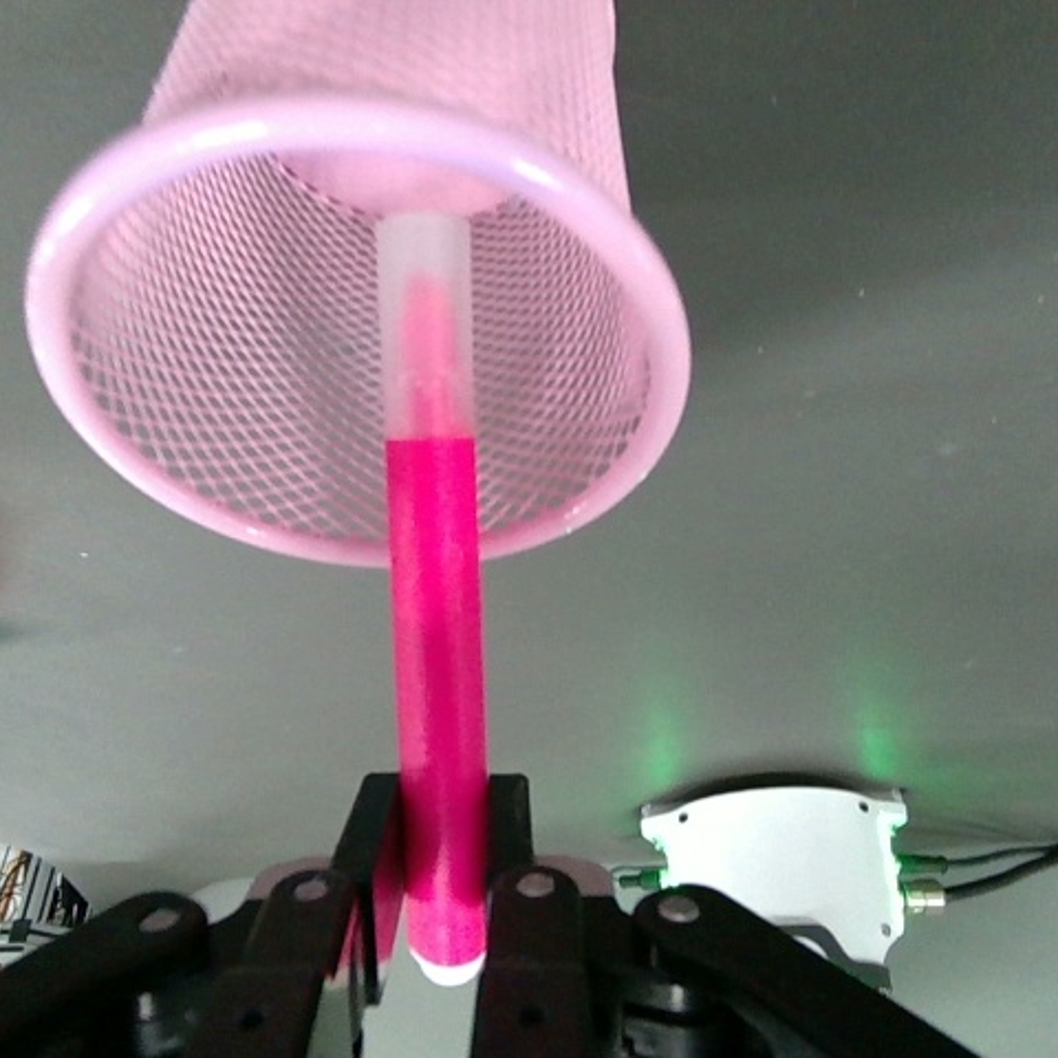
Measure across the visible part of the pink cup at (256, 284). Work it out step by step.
Physical span ≈ 8.0 cm
Opposite edges: (27, 284), (673, 284)
Span in the image = 673 − 27 = 646 px
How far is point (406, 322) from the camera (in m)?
0.131
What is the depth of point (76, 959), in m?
0.102
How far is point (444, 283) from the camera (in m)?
0.131
